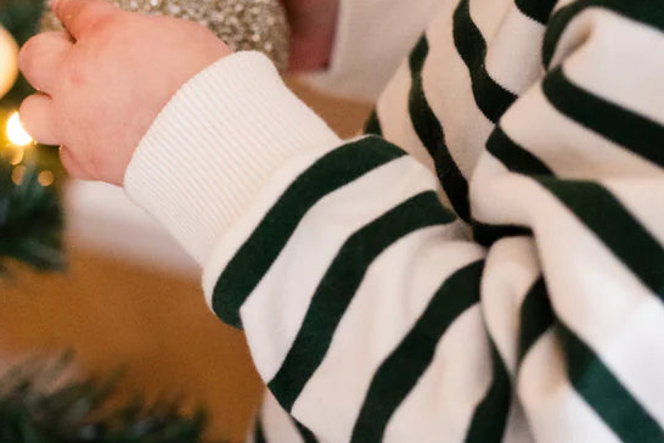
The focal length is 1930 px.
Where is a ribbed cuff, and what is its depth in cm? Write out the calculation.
Location: (221, 149)
Endpoints: (153, 217), (285, 85)
Size in the image = √((285 − 153)² + (217 − 85)²) = 187 px
Physical size ≈ 4.9 cm
Distance from the camera = focal length × physical size / size in the image = 1930 × 4.9 / 187 = 50.6 cm
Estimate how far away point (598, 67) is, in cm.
46.6
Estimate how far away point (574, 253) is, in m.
0.458
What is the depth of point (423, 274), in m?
0.488
